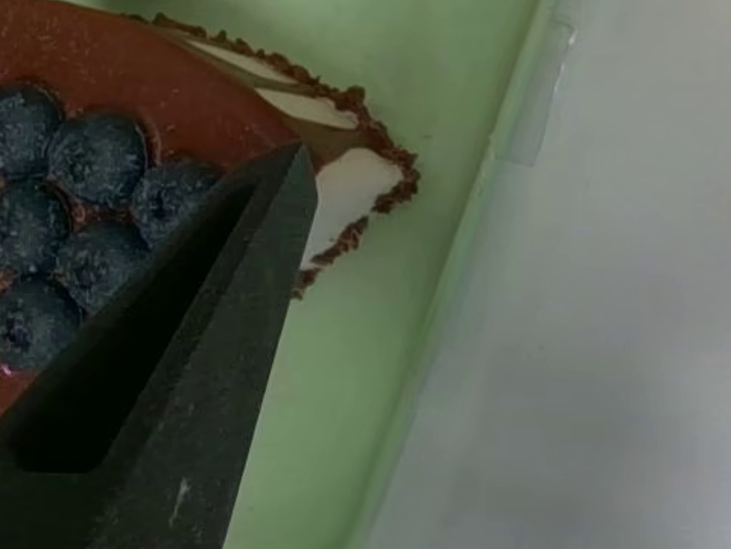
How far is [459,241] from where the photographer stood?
0.650 feet

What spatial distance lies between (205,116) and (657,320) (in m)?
0.094

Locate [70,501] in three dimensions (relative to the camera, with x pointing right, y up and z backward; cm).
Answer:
(-2.0, -1.6, -7.7)

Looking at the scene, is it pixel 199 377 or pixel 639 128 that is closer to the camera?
pixel 199 377

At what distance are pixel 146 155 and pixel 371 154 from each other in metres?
0.039

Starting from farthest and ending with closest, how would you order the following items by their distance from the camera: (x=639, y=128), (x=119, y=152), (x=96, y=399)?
(x=639, y=128) > (x=119, y=152) > (x=96, y=399)

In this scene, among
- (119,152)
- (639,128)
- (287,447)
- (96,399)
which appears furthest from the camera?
(287,447)

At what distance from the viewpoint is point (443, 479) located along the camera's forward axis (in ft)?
0.687

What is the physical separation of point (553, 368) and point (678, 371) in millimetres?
26

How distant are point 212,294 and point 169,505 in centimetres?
2.0

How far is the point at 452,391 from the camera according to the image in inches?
8.20

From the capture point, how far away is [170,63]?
0.578 feet

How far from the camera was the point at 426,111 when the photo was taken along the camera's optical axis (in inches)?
8.14

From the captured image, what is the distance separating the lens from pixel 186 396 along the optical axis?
0.289ft

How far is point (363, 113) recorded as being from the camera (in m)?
0.202

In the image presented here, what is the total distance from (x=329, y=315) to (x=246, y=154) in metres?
0.054

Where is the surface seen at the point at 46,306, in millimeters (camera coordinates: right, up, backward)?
(-50, -5, -177)

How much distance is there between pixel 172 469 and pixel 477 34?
5.47 inches

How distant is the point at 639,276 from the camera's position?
0.641 ft

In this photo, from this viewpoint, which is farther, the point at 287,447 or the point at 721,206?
the point at 287,447

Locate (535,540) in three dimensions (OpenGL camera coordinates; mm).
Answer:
(35, -55, -204)

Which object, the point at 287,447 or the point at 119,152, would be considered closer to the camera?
the point at 119,152

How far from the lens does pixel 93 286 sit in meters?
0.174
